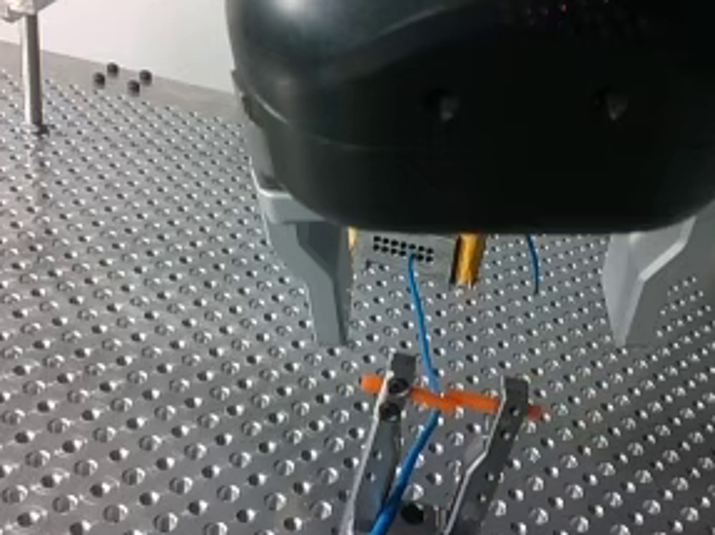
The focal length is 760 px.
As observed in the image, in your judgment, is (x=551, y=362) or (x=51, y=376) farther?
(x=551, y=362)

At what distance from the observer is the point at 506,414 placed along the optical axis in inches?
6.18

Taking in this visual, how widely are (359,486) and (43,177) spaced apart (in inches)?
16.96

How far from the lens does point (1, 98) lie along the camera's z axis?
2.036 ft

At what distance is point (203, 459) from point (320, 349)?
0.100 metres

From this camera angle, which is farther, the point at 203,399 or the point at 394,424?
the point at 203,399

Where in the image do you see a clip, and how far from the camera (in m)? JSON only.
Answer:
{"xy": [389, 419], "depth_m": 0.161}

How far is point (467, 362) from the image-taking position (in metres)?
0.436

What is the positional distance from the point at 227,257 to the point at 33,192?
13.5 cm

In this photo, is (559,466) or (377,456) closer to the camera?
(377,456)

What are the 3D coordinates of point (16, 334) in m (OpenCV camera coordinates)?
(-0.169, 0.034, 0.394)

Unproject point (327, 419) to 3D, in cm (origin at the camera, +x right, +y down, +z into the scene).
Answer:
(-1.5, 7.6, 37.7)

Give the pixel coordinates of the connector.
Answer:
[394,250]

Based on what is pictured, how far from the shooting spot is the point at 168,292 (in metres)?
0.446

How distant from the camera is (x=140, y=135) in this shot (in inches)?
24.14

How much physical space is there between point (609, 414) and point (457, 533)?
0.887ft

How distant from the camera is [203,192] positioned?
21.74 inches

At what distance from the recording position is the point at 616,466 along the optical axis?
38.3 centimetres

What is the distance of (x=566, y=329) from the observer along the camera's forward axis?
1.588 feet

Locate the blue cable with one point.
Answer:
(419, 327)
